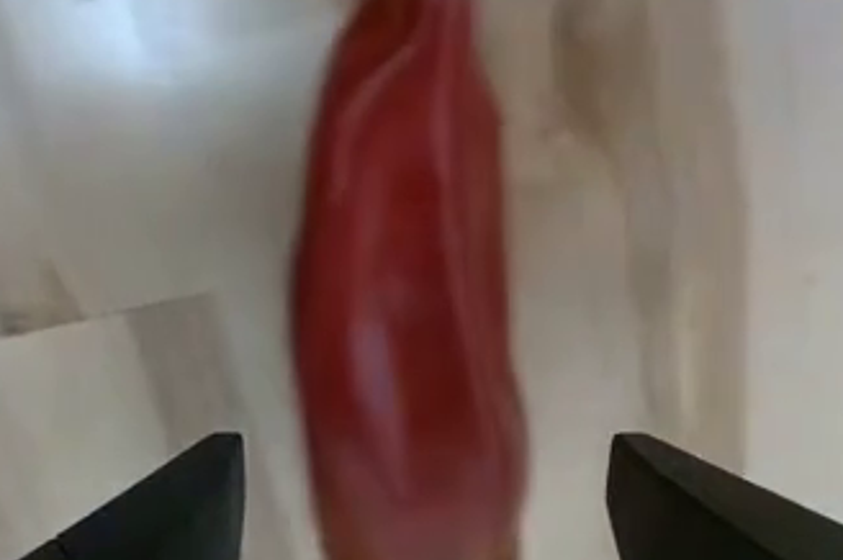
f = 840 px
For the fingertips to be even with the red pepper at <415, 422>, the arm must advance 1 in.
